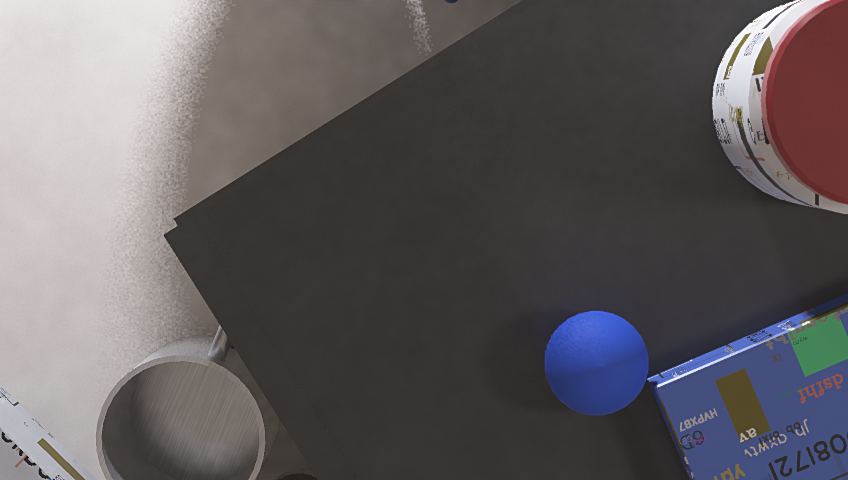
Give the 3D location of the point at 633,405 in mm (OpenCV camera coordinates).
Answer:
(88, 70, 883)

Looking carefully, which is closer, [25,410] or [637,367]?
[637,367]

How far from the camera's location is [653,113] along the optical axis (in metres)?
0.876

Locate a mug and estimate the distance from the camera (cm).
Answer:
(186, 416), 116.8 cm

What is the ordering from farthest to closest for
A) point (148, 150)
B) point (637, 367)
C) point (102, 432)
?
point (148, 150)
point (102, 432)
point (637, 367)

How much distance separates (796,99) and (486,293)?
7.21 inches

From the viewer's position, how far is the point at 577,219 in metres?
0.879

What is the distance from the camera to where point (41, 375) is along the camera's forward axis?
3.841ft

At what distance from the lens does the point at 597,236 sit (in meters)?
0.879

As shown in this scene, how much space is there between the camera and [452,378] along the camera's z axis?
883 millimetres

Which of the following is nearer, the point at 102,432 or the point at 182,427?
the point at 102,432

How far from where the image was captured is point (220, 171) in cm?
116.4

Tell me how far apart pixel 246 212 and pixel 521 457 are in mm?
155

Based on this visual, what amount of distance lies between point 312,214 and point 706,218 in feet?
0.543

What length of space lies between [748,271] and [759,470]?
0.085 metres

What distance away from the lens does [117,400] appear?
3.614 feet

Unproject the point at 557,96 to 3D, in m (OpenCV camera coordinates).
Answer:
(0.056, -0.060, 0.876)

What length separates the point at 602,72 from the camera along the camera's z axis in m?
0.876
